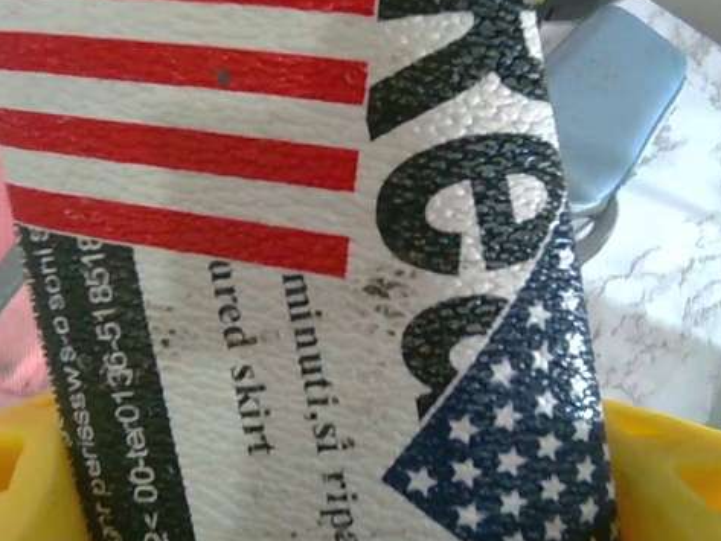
lens-to-spot at pixel (282, 524) distance: 6.8 centimeters
depth at the spot at pixel (121, 339): 6.5 centimeters
the spot at pixel (249, 380) depth (from camera): 6.6 centimeters
real distance the spot at pixel (121, 339) to the spot at pixel (110, 441): 1.2 centimeters
the spot at pixel (110, 441) distance to camera: 6.8 centimeters
d(the spot at pixel (372, 145), the spot at pixel (243, 521)): 4.4 centimeters
